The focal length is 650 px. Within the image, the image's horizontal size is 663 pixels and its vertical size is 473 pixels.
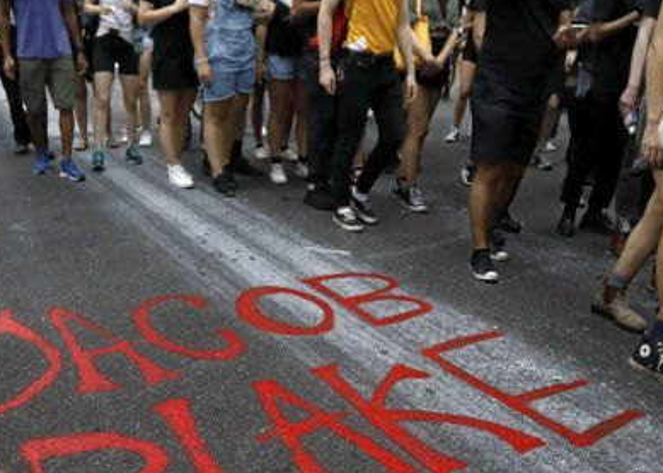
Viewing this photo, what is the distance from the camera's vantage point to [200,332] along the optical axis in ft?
10.0

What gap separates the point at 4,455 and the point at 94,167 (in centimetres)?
419

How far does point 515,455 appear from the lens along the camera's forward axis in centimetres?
236

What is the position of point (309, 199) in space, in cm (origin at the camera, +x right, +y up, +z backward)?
(-18, 29, -519)

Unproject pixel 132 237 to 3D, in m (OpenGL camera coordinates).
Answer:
(-1.34, -0.01, -4.28)

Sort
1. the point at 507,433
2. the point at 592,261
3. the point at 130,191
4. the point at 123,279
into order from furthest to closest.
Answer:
1. the point at 130,191
2. the point at 592,261
3. the point at 123,279
4. the point at 507,433

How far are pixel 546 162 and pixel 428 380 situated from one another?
471cm

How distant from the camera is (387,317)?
339 centimetres

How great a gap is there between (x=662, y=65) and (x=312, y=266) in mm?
2058

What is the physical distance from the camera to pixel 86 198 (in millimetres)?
5090

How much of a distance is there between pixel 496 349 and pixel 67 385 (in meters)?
1.93

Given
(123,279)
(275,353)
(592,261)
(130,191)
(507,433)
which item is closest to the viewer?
(507,433)

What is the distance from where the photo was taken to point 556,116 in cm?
725

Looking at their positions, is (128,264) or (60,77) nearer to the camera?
(128,264)

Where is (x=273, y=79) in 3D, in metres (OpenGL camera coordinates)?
(-0.52, 1.39, -5.75)

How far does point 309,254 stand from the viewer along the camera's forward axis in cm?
418

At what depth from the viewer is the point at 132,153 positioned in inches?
248

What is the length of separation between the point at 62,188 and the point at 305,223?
2.18m

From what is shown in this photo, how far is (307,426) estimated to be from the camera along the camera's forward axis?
2412 mm

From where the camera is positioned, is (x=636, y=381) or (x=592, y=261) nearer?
(x=636, y=381)

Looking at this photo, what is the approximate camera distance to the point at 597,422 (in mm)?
2608

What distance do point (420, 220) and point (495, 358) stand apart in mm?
2080

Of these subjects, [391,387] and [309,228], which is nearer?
[391,387]
